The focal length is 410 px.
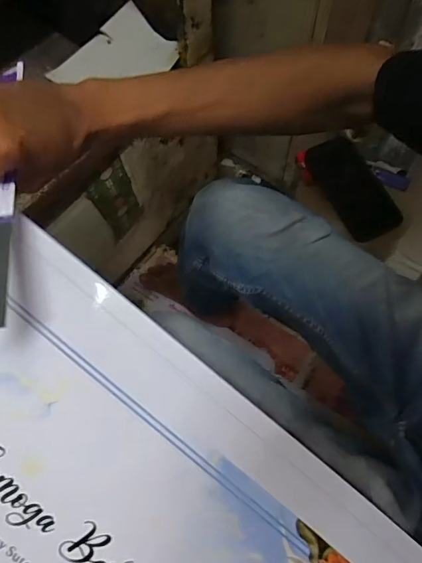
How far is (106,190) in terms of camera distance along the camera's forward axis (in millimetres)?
747

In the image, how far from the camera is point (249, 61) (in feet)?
1.104

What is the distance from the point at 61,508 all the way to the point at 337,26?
1.027 metres

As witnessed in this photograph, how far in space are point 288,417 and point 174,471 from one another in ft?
0.348

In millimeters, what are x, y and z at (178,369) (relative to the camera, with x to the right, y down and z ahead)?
(-27, 72, 335)

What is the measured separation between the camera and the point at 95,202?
28.98 inches

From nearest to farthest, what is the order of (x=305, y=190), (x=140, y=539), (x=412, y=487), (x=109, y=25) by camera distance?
(x=140, y=539) → (x=412, y=487) → (x=305, y=190) → (x=109, y=25)

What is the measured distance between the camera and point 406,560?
32.4cm

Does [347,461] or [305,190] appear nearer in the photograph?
[347,461]

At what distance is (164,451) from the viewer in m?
0.335

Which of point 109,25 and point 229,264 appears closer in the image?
point 229,264

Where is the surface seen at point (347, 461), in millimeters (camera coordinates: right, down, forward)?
(116, 153, 348)

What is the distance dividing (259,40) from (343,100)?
67.8 centimetres

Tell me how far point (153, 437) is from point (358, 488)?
174mm

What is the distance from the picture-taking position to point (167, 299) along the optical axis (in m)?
0.919

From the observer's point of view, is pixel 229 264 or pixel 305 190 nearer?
pixel 229 264

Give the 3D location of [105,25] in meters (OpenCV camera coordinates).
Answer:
(-0.192, -0.467, 0.744)

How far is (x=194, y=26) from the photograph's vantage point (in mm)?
711

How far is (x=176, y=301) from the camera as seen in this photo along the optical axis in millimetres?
921

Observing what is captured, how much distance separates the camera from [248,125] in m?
0.358

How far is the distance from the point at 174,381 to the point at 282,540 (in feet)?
0.518

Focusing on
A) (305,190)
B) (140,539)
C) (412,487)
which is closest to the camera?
(140,539)
